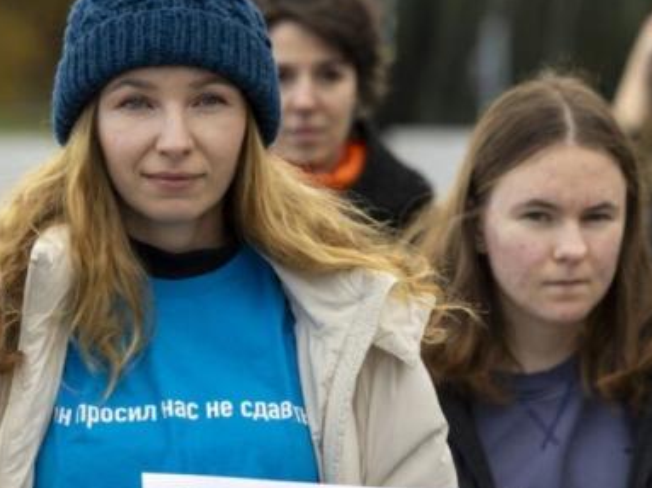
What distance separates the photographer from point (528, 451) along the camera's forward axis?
664 centimetres

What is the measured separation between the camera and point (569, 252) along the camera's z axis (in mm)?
6703

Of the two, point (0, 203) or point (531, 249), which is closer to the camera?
point (0, 203)

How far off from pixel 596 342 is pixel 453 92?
1496 inches

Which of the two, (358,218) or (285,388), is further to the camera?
(358,218)

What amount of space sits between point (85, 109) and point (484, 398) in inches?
51.6

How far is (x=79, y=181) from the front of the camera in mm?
5527

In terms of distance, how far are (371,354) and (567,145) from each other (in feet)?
4.14

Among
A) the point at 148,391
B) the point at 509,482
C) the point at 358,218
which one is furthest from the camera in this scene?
the point at 358,218

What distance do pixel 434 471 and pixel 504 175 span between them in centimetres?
137

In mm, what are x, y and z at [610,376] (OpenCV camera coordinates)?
(432, 202, 6653)

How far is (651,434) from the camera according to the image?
6522 mm

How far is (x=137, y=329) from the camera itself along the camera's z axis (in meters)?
5.44

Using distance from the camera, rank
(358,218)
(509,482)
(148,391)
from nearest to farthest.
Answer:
(148,391), (509,482), (358,218)

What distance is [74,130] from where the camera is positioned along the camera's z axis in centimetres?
568

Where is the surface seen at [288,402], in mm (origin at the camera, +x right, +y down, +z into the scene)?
(-47, 199, 5509)

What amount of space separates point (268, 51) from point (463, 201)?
4.64 feet

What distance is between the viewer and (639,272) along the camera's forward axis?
6.90 meters

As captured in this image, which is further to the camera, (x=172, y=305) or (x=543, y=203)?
(x=543, y=203)

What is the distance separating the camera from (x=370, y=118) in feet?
30.4

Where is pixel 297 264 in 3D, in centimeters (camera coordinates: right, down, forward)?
(-4, 3, 566)

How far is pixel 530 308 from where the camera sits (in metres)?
6.83

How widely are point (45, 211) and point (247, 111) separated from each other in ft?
1.04
